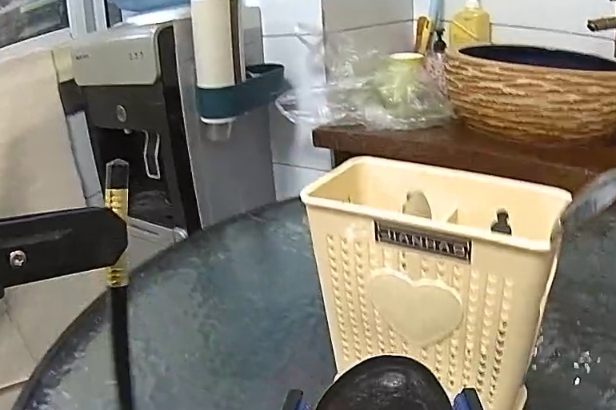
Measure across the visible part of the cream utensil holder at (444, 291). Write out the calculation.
True span ~ 13.3 cm
Opposite edges: (317, 265), (542, 315)
Apparent span = sqrt((542 - 317)**2 + (315 - 265)**2) = 230 px
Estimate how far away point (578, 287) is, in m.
0.459
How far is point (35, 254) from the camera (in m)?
0.110
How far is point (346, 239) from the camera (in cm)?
27.3
